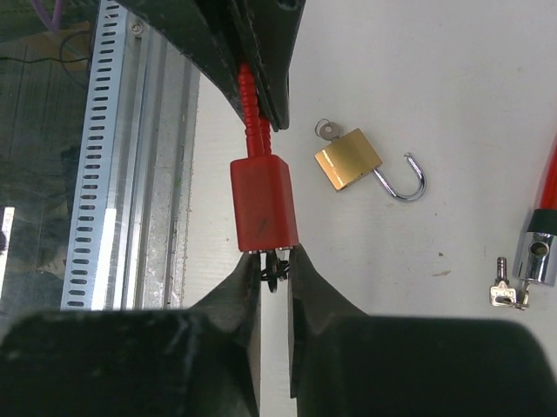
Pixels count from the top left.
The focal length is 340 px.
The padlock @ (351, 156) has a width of 47 mm.
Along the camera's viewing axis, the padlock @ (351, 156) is 301 mm out.
